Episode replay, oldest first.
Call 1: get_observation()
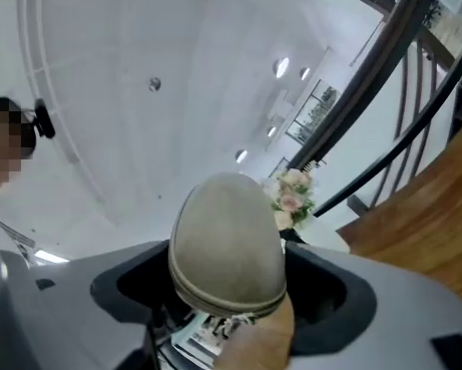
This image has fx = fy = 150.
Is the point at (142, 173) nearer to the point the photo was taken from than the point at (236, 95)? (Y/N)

Y

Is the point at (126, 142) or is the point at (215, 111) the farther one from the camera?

the point at (215, 111)

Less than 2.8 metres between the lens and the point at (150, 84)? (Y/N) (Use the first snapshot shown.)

Y

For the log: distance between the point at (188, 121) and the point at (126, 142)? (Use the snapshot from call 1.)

about 1.58 metres

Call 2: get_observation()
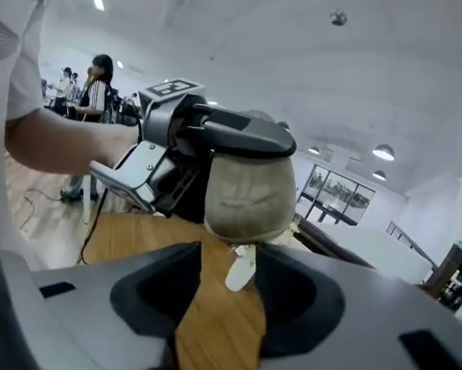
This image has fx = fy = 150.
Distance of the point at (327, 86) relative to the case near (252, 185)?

about 4.33 metres

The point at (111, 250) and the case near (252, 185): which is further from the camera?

the point at (111, 250)

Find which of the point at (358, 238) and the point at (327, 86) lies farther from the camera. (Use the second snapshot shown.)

the point at (327, 86)

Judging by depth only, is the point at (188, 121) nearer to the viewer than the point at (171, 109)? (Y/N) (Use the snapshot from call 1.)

N

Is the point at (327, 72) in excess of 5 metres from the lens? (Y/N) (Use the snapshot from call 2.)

N

